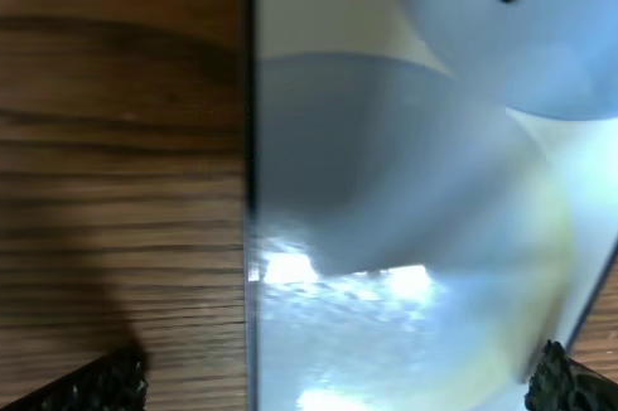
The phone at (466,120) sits 6cm from the gripper's fingertips.
